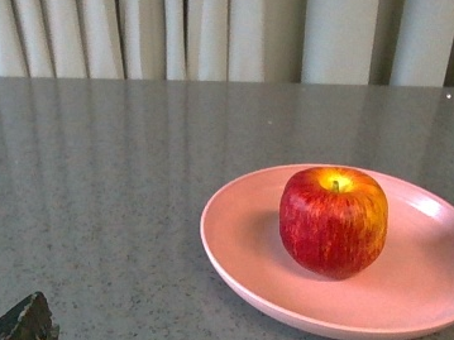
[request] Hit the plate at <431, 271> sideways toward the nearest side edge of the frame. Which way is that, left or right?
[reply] right
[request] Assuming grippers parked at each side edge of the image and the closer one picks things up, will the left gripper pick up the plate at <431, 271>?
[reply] no
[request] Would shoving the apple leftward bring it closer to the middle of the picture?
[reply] yes
